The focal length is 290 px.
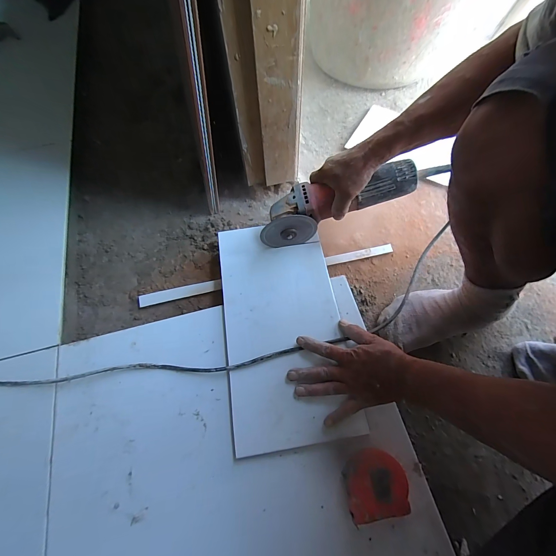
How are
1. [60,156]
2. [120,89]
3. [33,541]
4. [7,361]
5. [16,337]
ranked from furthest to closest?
[120,89] → [60,156] → [16,337] → [7,361] → [33,541]

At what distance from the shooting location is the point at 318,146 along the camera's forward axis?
0.72 m

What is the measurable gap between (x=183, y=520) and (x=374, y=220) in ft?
1.96

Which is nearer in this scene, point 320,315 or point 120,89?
point 320,315

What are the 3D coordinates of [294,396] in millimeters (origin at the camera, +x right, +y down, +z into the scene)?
(25, 174, 425)

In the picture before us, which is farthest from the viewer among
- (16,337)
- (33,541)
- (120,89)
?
(120,89)

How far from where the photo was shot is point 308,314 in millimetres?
480

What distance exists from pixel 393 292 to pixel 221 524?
44.8 centimetres

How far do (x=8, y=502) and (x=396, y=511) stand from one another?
515 mm

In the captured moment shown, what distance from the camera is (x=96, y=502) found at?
0.39 metres

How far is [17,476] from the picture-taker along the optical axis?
0.41m

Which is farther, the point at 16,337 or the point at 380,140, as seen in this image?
the point at 16,337

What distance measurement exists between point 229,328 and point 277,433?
0.561ft

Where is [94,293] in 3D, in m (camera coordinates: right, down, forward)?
(-0.357, 0.029, 0.563)

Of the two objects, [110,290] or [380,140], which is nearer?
[380,140]

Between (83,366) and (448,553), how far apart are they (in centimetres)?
57.3

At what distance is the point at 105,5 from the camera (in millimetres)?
1068

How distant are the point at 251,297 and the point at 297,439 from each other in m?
0.22

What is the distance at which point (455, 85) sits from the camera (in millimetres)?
349

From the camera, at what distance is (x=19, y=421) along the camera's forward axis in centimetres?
43.9

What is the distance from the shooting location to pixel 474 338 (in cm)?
50.7

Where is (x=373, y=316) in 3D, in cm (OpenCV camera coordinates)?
(17.3, 6.9, 52.6)

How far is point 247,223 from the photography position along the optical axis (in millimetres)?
624
